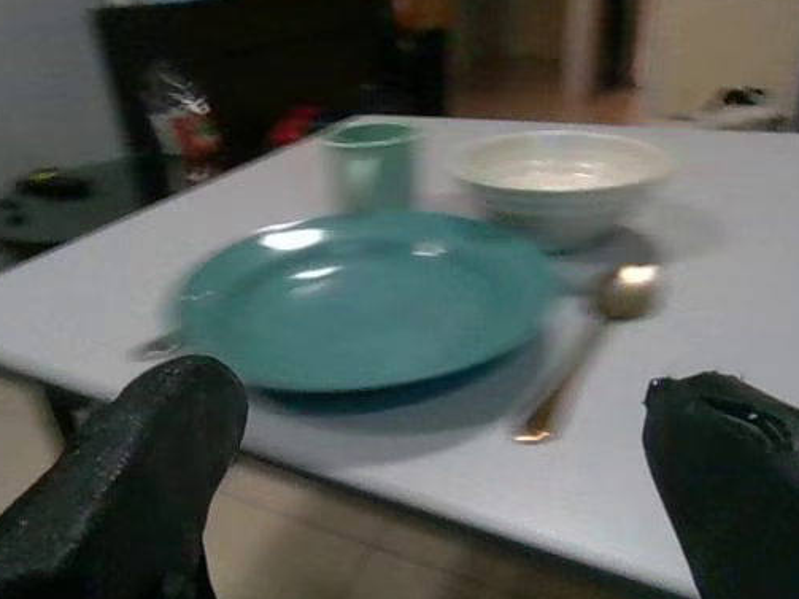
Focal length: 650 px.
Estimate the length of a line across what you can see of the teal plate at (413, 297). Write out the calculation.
Actual size ~ 22.9 cm
Opposite edges: (172, 325), (557, 281)
Size in the image = sqrt((557 - 172)**2 + (325 - 281)**2) = 388 px
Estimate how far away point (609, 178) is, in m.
0.528
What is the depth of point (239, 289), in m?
0.431
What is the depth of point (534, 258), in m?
0.419
